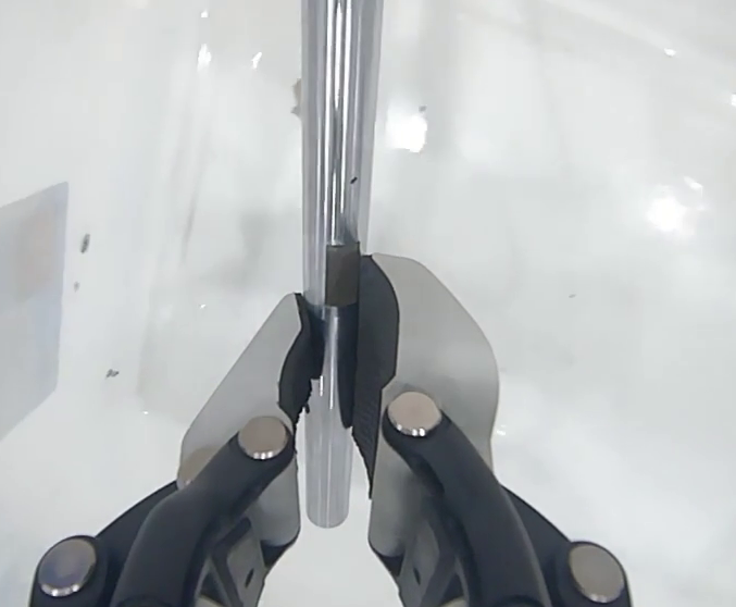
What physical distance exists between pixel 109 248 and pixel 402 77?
0.12 meters

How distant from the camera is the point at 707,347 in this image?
17.0 centimetres

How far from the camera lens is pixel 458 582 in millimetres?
71

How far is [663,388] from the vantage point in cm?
17.9

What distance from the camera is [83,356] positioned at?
206 millimetres

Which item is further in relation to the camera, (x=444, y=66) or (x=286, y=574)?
(x=286, y=574)

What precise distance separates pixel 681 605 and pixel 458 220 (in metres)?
0.19

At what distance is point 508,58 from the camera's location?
0.14m

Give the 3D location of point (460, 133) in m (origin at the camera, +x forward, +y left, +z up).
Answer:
(0.149, -0.027, 0.049)

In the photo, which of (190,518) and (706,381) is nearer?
(190,518)

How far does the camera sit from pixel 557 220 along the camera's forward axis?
0.16 meters

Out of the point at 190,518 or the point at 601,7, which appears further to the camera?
the point at 601,7

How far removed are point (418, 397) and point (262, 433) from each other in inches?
1.03

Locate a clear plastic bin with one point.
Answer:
(650, 370)

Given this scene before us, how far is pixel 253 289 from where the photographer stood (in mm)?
180

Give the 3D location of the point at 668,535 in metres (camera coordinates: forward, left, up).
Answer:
(0.206, -0.115, -0.089)

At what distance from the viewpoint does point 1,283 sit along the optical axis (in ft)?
0.65

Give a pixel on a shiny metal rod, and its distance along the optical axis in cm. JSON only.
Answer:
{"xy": [340, 111], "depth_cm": 9.6}

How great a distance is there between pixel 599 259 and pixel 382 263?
8.3 cm
